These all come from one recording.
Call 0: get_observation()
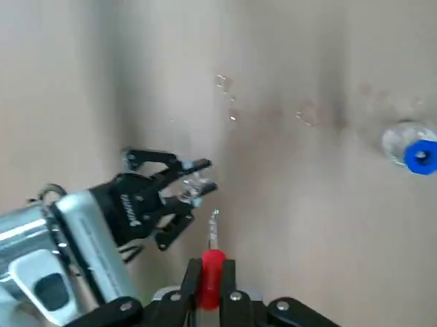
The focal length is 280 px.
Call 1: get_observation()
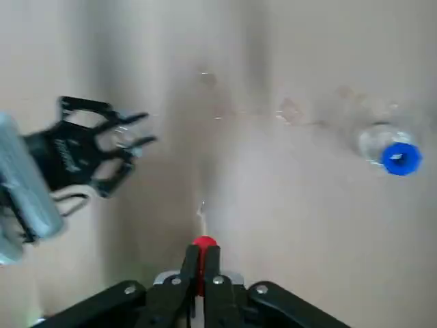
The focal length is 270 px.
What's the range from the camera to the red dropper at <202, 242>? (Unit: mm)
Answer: 154
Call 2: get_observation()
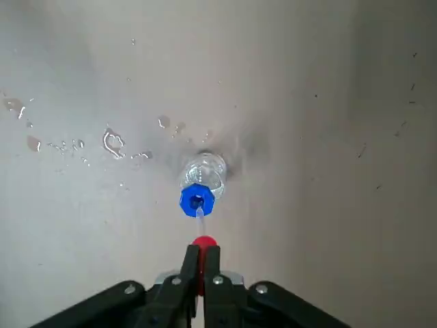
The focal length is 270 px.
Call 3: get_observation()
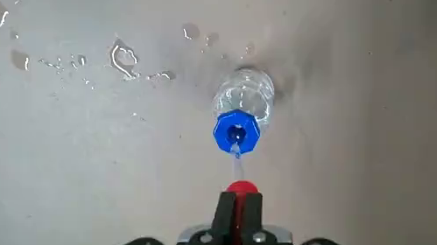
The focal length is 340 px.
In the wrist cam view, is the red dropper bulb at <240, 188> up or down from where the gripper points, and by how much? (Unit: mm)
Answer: 9 up
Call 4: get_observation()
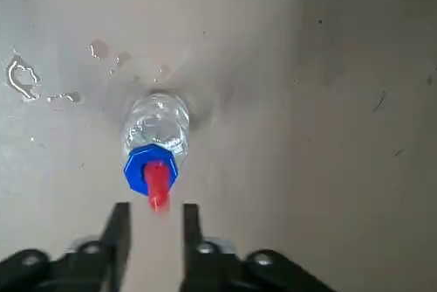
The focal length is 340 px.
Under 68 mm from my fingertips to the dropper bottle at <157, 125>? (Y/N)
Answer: N
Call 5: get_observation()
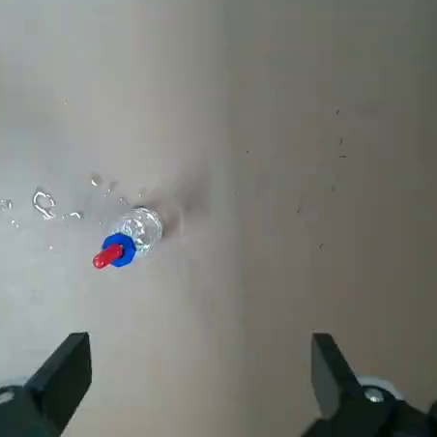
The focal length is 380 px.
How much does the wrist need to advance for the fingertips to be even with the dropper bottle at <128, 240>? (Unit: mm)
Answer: 241
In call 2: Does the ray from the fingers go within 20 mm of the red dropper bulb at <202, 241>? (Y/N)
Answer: Y
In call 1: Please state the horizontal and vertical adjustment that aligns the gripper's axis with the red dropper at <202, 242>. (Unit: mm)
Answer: 1 to the left and 9 up
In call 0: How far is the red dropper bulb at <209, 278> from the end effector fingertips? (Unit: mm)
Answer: 14
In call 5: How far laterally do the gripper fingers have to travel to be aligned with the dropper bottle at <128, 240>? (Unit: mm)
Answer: 95 to the left
